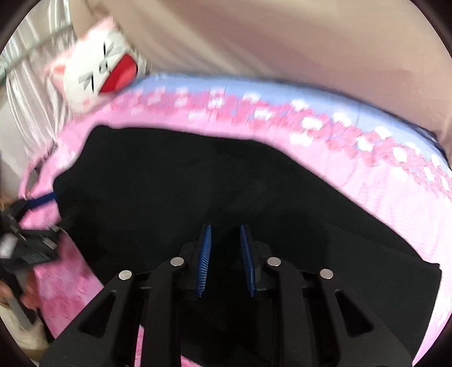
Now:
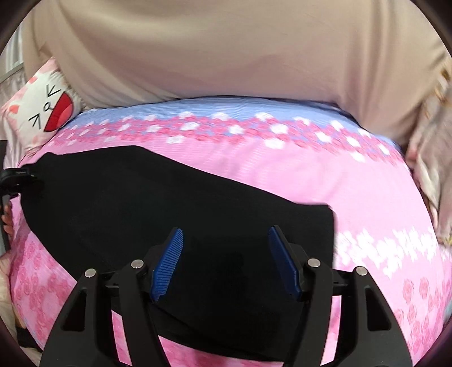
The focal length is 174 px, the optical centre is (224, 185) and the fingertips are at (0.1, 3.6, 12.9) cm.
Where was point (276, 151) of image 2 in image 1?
[402, 184]
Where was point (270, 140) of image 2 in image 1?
[395, 168]
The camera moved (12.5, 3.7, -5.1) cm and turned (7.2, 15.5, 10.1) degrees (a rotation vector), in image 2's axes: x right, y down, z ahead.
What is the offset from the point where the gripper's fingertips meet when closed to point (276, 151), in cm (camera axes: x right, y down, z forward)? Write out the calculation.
In image 1: (402, 184)
Lens distortion: too large to triangulate
Depth ≈ 26.8 cm
Right of the camera ≈ 8.2 cm
Down from the camera ≈ -5.5 cm
Offset = (right, down, depth) - fingertips = (8.2, -5.5, 26.8) - (0.1, 3.6, 12.9) = (8.1, -9.1, 13.9) cm
Between the fingers? no
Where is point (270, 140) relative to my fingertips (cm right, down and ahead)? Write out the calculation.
In image 1: (395, 168)
Lens distortion: too large to triangulate
Depth ≈ 28.8 cm
Right of the camera ≈ 8.0 cm
Down from the camera ≈ -7.8 cm
Offset = (right, down, depth) - fingertips = (8.0, -7.8, 28.8) - (0.1, 3.6, 12.9) = (7.9, -11.4, 15.9) cm
Between the fingers? no
